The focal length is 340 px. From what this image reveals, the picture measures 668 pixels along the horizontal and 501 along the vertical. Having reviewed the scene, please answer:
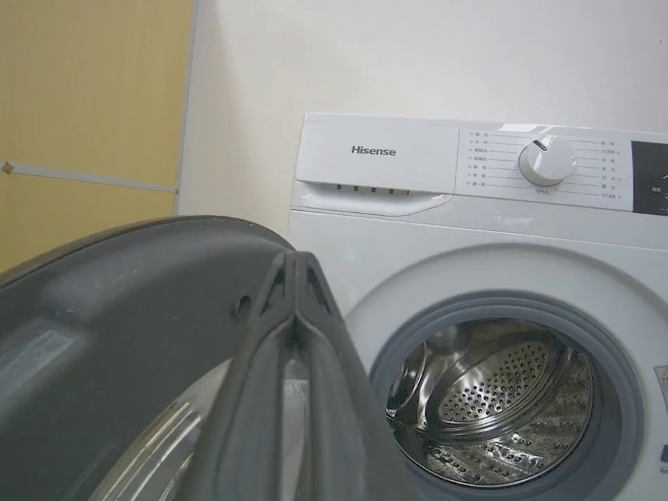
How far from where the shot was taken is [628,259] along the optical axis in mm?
400

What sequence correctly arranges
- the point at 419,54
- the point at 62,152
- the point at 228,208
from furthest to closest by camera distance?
the point at 228,208
the point at 419,54
the point at 62,152

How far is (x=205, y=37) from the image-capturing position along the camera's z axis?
0.96 metres

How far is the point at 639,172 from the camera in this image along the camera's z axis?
40.2 centimetres

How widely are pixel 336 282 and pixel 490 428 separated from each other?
0.55 meters

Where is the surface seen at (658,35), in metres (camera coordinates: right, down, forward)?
(0.746, -0.493, 0.779)

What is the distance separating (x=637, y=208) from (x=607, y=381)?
211 mm

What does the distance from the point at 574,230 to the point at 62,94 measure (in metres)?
0.88

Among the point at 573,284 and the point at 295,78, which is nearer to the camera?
the point at 573,284

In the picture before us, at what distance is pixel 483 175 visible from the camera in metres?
0.42

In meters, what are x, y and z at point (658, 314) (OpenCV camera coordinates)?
(0.375, 0.074, 0.411)

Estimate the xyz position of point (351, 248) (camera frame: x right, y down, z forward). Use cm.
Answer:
(2.1, -0.3, 44.0)

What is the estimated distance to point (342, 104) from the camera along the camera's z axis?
3.017 ft

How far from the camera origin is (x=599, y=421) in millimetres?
468

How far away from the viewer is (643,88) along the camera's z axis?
0.80 m

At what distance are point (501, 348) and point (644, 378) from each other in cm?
35.4

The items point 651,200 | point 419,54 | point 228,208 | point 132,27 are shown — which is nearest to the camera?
point 651,200

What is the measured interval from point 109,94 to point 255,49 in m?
0.42

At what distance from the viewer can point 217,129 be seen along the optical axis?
990 millimetres

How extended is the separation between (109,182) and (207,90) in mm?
417

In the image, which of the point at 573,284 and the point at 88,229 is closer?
the point at 573,284

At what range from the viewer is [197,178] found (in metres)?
1.02

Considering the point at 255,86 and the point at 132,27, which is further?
the point at 255,86
